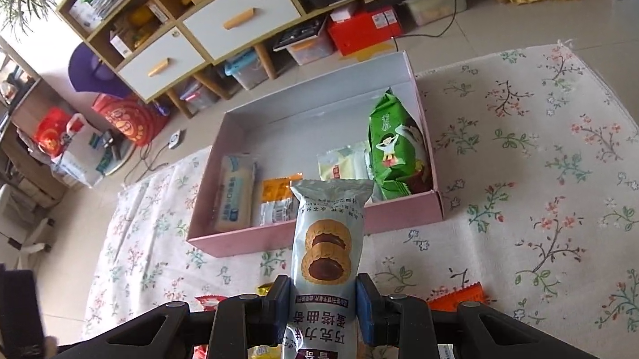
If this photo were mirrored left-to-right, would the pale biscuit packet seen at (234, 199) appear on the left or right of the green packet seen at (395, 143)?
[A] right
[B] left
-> [A] right
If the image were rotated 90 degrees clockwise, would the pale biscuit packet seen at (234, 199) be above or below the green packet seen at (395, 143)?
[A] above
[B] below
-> [A] above
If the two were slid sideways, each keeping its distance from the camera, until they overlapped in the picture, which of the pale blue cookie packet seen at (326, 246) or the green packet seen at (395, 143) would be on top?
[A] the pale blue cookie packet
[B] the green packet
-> [A] the pale blue cookie packet
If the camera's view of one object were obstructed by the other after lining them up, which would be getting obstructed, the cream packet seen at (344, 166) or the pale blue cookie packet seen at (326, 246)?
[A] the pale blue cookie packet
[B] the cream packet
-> [B] the cream packet
